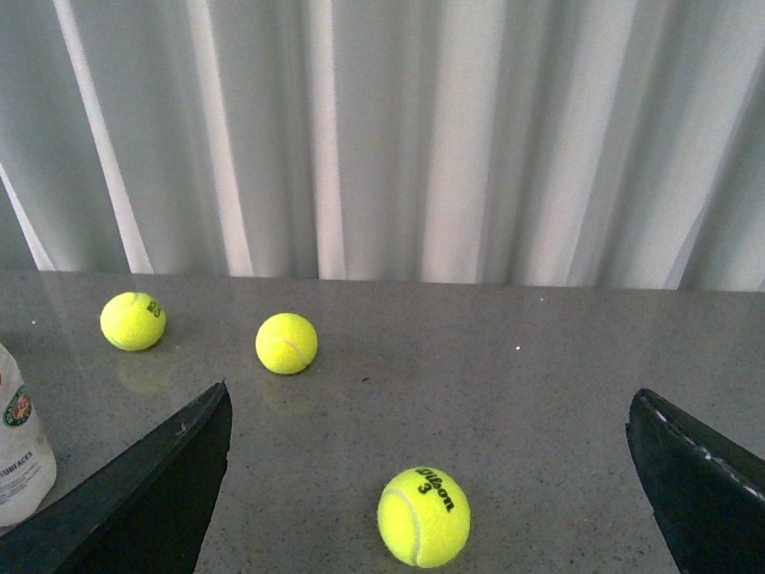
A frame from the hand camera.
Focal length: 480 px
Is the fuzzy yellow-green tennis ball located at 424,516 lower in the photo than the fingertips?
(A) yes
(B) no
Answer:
(A) yes
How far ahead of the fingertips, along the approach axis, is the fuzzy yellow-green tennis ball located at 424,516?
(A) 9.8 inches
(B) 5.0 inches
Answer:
(B) 5.0 inches
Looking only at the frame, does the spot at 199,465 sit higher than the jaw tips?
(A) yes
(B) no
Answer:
(B) no
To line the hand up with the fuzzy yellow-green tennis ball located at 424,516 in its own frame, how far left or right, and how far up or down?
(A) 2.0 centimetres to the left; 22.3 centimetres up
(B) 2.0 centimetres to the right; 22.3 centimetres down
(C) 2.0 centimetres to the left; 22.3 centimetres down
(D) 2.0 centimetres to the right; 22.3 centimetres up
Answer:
(B) 2.0 centimetres to the right; 22.3 centimetres down
